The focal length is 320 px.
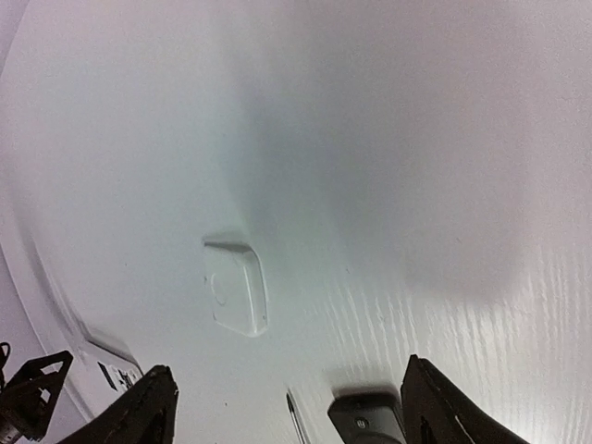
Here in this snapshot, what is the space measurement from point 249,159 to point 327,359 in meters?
0.108

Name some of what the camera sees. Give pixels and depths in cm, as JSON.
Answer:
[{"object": "table", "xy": [416, 139], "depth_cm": 10.8}]

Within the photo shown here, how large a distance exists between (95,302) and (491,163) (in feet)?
1.130

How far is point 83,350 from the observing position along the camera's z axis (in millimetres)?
350

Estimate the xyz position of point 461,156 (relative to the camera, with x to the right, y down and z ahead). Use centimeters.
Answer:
(6.2, -2.4, 10.2)

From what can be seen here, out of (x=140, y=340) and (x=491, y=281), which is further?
(x=140, y=340)

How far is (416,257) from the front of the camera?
120 millimetres

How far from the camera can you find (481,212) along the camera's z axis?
10.3 centimetres

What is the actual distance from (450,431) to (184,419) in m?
0.289

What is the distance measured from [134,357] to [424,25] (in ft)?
1.110

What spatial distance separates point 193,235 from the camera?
0.578ft

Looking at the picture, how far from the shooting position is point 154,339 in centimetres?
23.6

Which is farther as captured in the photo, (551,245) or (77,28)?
(77,28)

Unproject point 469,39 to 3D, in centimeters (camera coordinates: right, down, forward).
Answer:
(6.4, -6.5, 8.8)

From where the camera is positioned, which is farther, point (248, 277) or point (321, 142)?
point (248, 277)

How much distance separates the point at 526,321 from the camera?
0.336 ft

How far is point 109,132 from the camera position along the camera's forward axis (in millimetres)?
194

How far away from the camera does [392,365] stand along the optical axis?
0.138 metres
